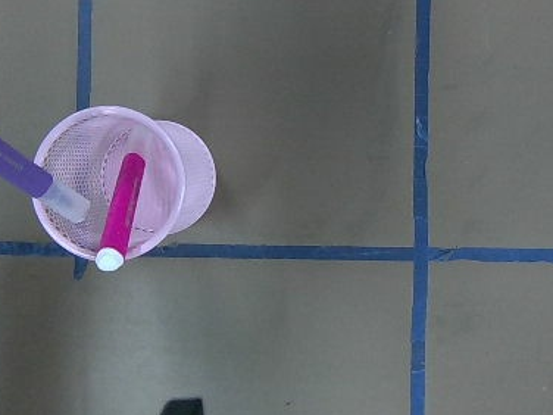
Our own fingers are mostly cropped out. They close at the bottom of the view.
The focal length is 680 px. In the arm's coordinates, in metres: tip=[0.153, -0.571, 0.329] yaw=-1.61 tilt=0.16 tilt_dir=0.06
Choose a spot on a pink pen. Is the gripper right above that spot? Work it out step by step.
Pink pen: pixel (113, 243)
Going straight down, the gripper lands at: (384, 267)
Gap right in the image ≈ -0.154 m
Gap up in the image ≈ 0.028 m
Image right, in the arm's axes = (cos(yaw), sin(yaw)) = (cos(-1.61), sin(-1.61)) = (-0.039, -0.999)
Image up, in the arm's axes = (-sin(yaw), cos(yaw)) = (0.999, -0.039)
Move = gap right × image right + gap up × image up = -0.154 × (-0.039, -0.999) + 0.028 × (0.999, -0.039) = (0.034, 0.153) m
Target = tip + move = (0.153, -0.571) + (0.034, 0.153) = (0.187, -0.418) m
Distance to move = √(0.034² + 0.153²) = 0.157 m
Lined up (within 0.02 m)? 0.157 ≥ 0.02, so no
